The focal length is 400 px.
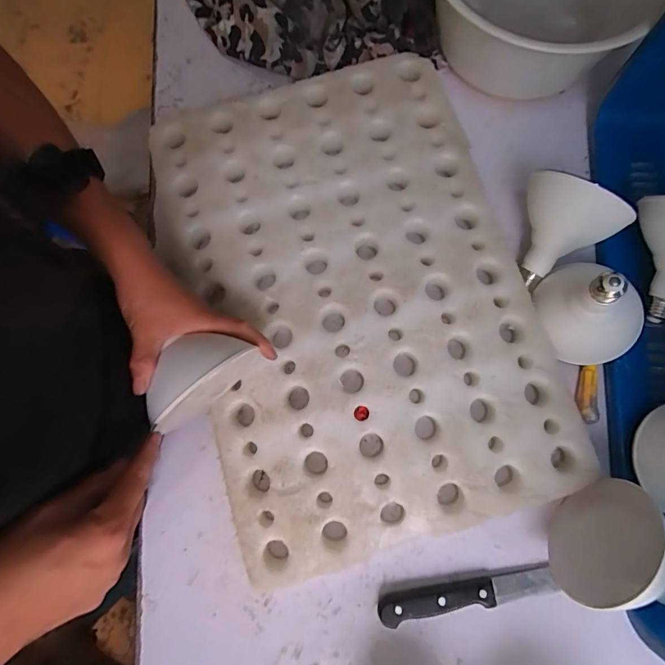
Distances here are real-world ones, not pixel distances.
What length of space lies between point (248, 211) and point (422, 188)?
210mm

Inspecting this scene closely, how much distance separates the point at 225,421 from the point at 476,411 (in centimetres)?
27.6

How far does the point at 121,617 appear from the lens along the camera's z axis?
3.772 feet

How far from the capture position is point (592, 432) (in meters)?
0.416

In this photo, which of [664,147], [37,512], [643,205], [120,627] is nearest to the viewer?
[37,512]

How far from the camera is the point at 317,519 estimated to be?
0.404 meters

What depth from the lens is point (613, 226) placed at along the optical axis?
1.287 feet

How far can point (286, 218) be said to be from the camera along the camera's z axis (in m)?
0.474

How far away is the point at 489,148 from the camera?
506mm

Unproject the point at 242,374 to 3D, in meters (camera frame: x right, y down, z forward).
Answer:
(-0.095, 0.044, 0.435)

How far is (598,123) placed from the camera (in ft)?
1.537

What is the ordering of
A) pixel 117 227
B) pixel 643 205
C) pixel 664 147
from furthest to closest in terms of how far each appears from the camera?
1. pixel 664 147
2. pixel 643 205
3. pixel 117 227

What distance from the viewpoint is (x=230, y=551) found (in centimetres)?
44.1

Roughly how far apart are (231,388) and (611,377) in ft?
1.361

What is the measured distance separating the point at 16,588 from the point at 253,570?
0.216m

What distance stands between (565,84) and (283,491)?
1.906 ft

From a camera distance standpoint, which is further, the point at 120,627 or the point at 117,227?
the point at 120,627

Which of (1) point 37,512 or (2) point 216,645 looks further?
(2) point 216,645

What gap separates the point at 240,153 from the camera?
19.11 inches

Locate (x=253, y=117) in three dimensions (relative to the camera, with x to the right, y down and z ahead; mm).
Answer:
(-98, -269, 499)

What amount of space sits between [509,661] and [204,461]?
37.1 centimetres

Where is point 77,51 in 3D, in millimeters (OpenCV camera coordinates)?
(-937, -1040, 1505)

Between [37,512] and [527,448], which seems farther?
[527,448]
